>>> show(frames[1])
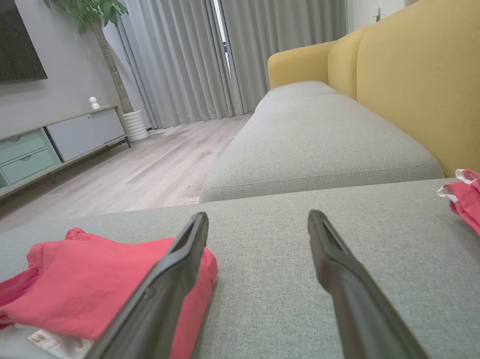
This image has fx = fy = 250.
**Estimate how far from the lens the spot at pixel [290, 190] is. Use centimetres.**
53.9 cm

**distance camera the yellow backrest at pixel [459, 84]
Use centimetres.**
45.9 cm

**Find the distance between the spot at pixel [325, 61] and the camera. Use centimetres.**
238.4 cm

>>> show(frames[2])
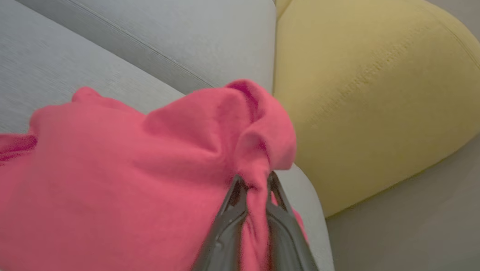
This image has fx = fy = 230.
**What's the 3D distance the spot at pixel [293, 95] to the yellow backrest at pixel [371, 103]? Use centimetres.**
16.1 cm

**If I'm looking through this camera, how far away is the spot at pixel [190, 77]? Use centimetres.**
45.0 cm

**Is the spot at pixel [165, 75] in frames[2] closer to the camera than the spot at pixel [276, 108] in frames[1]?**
Yes

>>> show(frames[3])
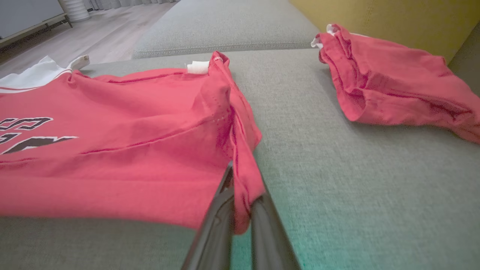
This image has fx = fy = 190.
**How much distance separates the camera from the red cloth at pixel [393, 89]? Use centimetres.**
15.9 cm

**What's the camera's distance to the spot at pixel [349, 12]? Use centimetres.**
43.4 cm

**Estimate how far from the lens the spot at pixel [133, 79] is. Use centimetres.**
23.7 cm

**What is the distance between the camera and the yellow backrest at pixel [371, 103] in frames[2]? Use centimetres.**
38.5 cm

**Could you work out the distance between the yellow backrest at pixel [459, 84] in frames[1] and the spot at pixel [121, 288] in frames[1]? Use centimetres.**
64.5 cm

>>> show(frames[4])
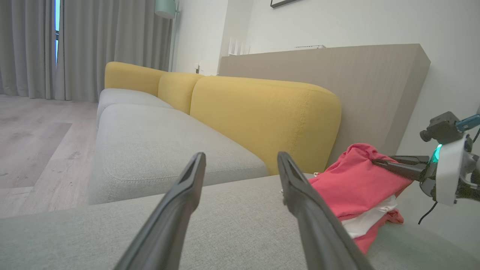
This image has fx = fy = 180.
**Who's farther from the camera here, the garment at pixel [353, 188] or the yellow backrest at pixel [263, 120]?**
The yellow backrest

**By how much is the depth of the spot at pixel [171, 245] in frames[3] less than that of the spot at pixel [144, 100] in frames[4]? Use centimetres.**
145.9 cm

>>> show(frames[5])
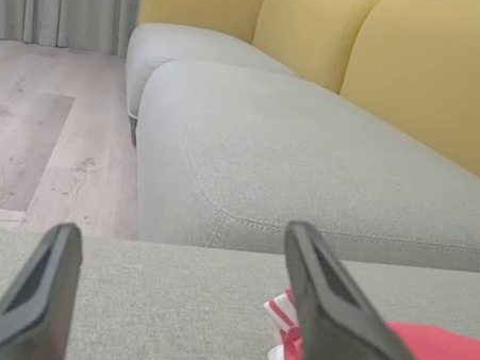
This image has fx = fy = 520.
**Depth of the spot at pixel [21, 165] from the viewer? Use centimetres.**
142.5 cm

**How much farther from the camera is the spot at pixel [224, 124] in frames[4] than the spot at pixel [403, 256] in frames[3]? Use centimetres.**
98.2 cm

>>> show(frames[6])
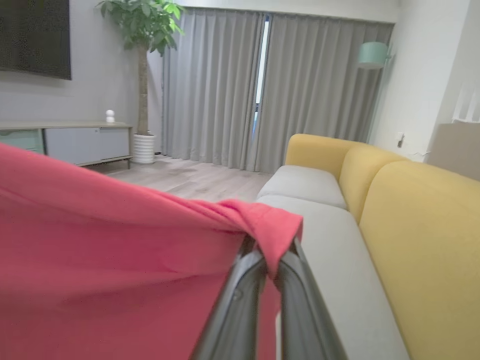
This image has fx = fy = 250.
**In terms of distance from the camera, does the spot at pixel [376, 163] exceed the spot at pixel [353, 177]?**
No

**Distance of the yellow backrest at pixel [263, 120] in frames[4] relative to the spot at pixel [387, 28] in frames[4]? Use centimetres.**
83.6 cm

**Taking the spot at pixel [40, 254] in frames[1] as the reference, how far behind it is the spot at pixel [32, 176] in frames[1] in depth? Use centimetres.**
167.5 cm

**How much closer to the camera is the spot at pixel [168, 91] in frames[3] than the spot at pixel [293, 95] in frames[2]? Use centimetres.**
28.8 cm

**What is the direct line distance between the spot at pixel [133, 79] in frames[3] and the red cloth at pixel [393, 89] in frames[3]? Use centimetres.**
28.8 cm

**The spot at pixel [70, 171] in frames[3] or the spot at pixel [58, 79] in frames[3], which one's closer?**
The spot at pixel [70, 171] in frames[3]

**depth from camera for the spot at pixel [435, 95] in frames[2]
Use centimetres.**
36.1 cm

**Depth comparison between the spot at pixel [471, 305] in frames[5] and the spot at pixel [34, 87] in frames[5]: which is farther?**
The spot at pixel [34, 87] in frames[5]

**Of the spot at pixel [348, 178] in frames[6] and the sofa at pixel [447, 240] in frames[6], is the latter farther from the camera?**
No

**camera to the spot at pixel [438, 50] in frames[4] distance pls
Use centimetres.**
75.4 cm

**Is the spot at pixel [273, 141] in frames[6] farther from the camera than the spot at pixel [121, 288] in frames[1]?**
Yes

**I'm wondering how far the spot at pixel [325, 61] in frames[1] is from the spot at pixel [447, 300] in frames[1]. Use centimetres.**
261.6 cm

